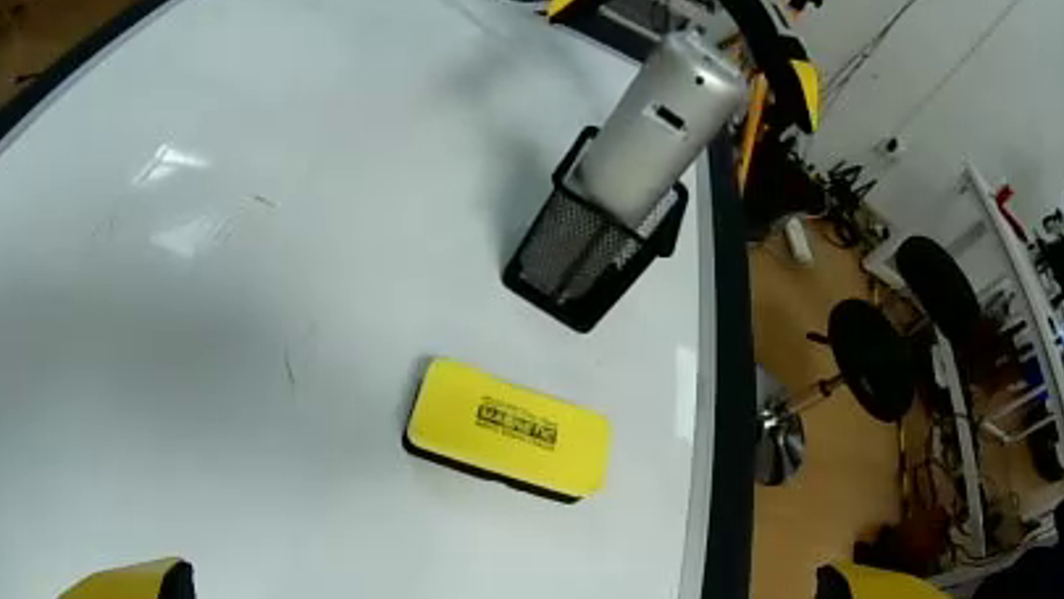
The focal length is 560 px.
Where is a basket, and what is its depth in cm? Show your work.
Pixel: (576, 261)
Opposite edges: (545, 205), (645, 269)
Size in the image = sqrt((645 - 545)^2 + (269 - 205)^2) = 119 px
Physical size: about 6.9 cm
Depth = focal length * physical size / size in the image = 560 * 6.9 / 119 = 32.5 cm
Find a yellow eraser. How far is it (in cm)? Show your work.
Pixel: (476, 424)
Opposite edges: (415, 401), (604, 464)
Size in the image = sqrt((604 - 415)^2 + (464 - 401)^2) = 199 px
Physical size: about 10.9 cm
Depth = focal length * physical size / size in the image = 560 * 10.9 / 199 = 30.7 cm
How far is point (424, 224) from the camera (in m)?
0.374
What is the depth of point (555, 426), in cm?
30.1
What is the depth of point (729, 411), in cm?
38.9
